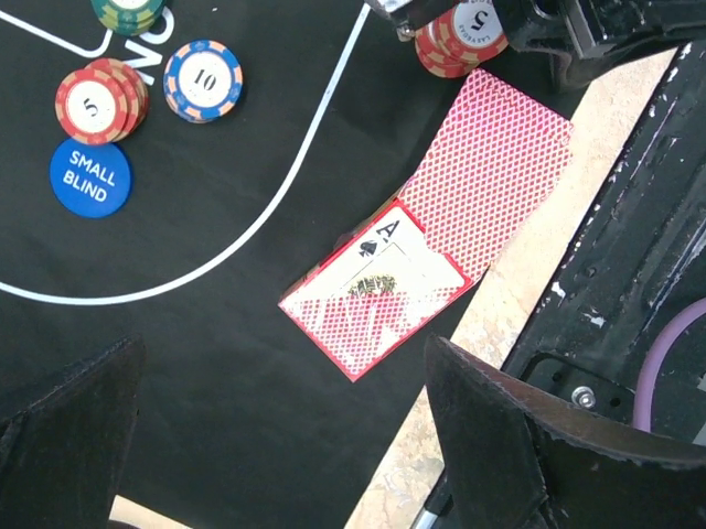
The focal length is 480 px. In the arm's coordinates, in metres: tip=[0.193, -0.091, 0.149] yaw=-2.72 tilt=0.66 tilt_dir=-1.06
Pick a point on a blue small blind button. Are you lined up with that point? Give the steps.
Blue small blind button: pixel (89, 176)
Going straight down, the gripper lands at: (309, 268)
Offset right in the image ≈ -0.129 m
Offset up in the image ≈ 0.051 m
Image right, in the arm's axes = (cos(yaw), sin(yaw)) = (cos(-2.72), sin(-2.72)) = (-0.912, -0.409)
Image up, in the arm's axes = (-sin(yaw), cos(yaw)) = (0.409, -0.912)
Move = offset right × image right + offset up × image up = -0.129 × (-0.912, -0.409) + 0.051 × (0.409, -0.912) = (0.139, 0.006) m
Goal = tip + move = (0.193, -0.091) + (0.139, 0.006) = (0.332, -0.085) m
Distance to move = √(0.139² + 0.006²) = 0.139 m
Lined up (within 0.02 m)? 0.139 ≥ 0.02, so no
